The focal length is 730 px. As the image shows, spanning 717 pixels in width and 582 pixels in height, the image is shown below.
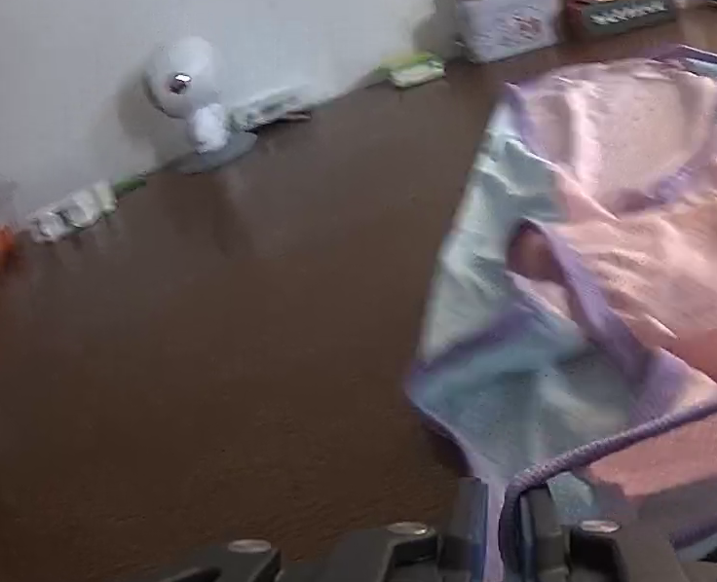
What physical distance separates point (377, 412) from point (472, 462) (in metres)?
0.06

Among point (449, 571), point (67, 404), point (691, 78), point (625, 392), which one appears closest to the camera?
point (449, 571)

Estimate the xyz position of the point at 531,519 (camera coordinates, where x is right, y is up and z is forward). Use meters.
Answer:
(0.027, -0.036, 0.109)

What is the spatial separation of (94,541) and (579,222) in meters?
0.26

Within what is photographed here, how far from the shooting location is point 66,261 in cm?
64.6

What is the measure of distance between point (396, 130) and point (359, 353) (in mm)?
312

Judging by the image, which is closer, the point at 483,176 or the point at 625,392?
the point at 625,392

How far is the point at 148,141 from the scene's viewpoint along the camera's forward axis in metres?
0.83

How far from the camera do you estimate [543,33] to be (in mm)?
694

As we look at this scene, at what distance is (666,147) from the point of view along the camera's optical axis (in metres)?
0.40

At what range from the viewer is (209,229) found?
0.56 m

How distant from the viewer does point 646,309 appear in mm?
259

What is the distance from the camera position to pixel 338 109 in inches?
28.88

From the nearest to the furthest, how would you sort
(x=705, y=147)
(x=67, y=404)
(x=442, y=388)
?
(x=442, y=388)
(x=705, y=147)
(x=67, y=404)

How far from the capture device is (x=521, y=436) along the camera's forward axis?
240mm

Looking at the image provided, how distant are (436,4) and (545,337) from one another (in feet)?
1.97

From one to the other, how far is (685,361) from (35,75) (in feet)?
2.63

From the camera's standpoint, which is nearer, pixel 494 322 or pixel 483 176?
pixel 494 322

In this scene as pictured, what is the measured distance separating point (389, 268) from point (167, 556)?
0.646 ft

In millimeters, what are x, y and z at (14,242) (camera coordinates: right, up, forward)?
(-402, 57, 774)

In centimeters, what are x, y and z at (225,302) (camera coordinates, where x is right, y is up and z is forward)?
(-8.1, -0.6, 43.5)

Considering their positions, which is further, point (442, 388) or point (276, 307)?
point (276, 307)

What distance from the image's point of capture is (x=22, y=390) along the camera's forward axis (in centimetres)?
44.5
